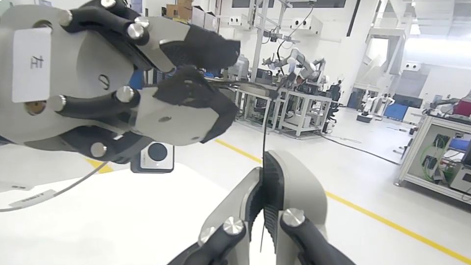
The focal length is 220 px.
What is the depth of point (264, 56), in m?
4.28
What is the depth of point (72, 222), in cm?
39.9
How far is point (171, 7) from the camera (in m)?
4.13
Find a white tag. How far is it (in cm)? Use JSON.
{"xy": [32, 44], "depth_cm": 13.0}
